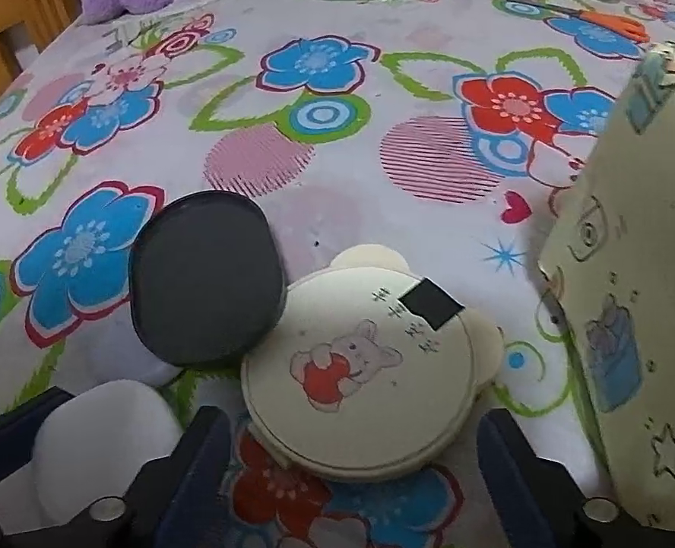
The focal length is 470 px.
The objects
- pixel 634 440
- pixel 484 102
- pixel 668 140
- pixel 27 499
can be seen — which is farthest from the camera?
pixel 484 102

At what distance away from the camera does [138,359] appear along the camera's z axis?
0.518 feet

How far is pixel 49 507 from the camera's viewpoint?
0.351ft

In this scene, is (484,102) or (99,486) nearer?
(99,486)

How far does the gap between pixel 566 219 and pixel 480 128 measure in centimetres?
10.6

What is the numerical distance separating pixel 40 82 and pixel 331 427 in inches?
16.01

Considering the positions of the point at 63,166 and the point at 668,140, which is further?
the point at 63,166

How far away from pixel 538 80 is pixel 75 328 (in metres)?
0.276

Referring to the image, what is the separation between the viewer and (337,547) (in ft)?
0.377

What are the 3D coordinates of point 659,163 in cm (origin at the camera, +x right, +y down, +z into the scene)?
(6.7, -2.4, 8.0)

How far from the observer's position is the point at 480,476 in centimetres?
12.3

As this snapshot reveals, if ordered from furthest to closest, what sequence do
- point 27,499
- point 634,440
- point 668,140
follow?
1. point 27,499
2. point 634,440
3. point 668,140

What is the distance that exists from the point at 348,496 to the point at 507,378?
0.204 feet

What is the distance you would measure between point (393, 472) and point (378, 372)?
3.1cm

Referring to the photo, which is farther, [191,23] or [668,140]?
[191,23]

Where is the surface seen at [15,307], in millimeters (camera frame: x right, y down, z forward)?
(-150, 14, 181)

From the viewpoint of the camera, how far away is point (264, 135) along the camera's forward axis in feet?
0.754

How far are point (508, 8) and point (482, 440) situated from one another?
350mm

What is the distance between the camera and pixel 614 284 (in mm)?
105

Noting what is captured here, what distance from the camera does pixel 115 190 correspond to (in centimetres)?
22.0

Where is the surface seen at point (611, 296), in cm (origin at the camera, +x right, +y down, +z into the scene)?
(7.1, 0.5, 10.7)

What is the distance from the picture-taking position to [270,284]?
0.496ft

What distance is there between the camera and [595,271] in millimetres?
115
